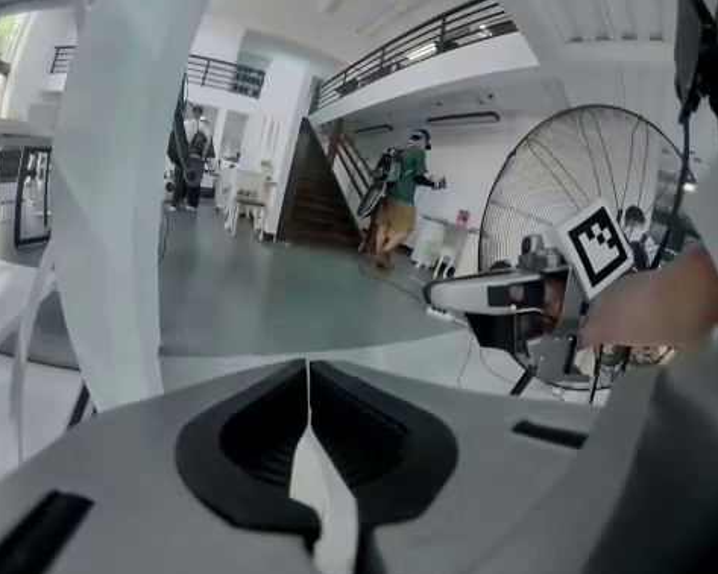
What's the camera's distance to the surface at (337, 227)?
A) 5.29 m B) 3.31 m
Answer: B
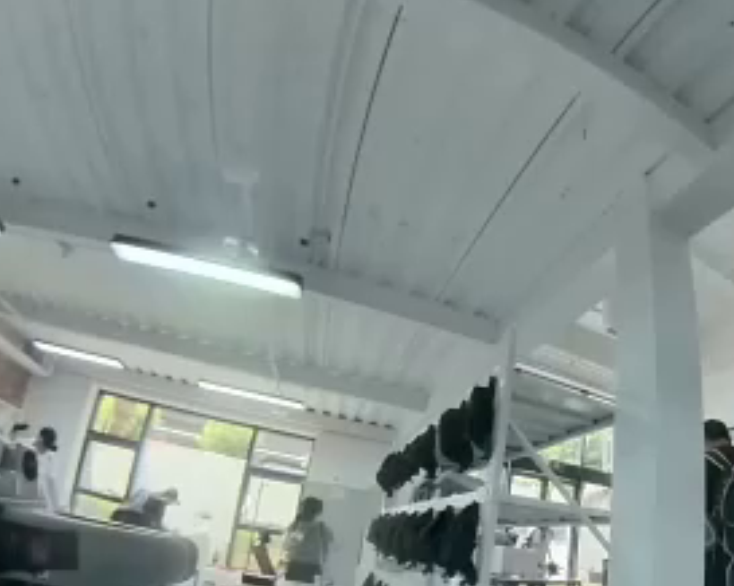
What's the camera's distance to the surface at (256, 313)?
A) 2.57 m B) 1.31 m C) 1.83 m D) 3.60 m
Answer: D
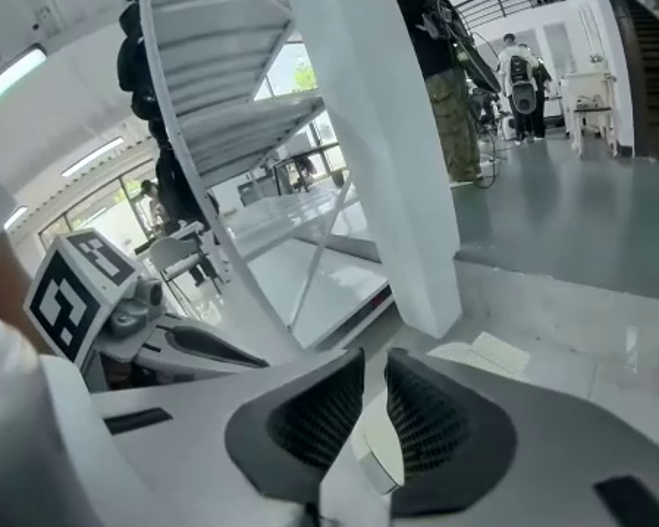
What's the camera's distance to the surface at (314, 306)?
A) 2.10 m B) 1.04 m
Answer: B
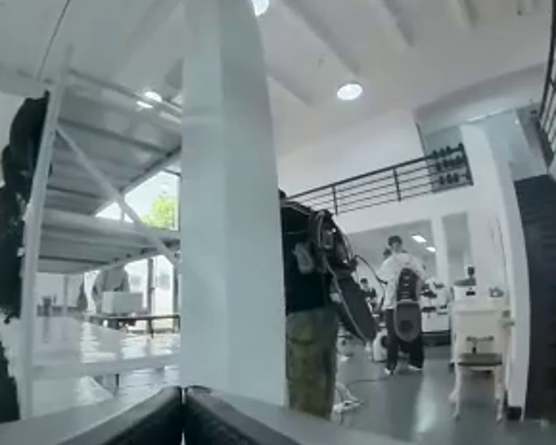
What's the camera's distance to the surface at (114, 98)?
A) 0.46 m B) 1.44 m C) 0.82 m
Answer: C
